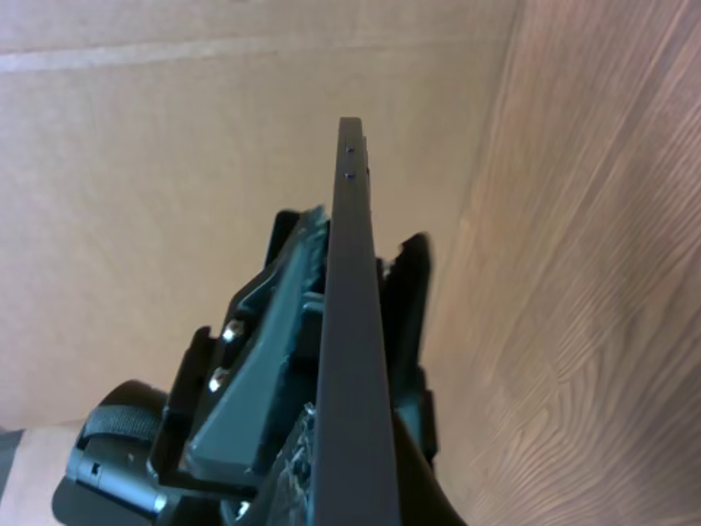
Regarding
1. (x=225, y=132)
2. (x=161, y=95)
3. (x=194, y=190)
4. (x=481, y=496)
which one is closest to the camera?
(x=161, y=95)

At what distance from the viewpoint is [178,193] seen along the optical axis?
49.2cm

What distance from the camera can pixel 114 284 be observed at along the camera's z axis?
1.908ft

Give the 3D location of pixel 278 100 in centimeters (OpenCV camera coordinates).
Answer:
(-6.5, -14.7, 43.1)

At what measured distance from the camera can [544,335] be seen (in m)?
0.46

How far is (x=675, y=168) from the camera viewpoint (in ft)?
0.90

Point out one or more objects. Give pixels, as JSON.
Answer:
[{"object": "phone", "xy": [345, 322]}]

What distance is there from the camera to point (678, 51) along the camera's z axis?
0.846 ft

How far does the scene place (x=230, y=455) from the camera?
14.2cm

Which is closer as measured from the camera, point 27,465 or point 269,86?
point 269,86

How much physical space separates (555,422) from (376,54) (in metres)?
0.39

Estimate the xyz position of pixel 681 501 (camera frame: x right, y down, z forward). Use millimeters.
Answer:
(228, 164, 316)

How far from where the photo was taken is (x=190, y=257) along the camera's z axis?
574 millimetres

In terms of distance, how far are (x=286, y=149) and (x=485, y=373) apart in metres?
0.39

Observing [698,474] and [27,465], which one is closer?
[698,474]

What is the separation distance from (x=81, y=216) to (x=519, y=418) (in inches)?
20.73

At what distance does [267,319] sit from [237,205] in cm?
41.2

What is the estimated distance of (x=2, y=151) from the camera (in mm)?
415
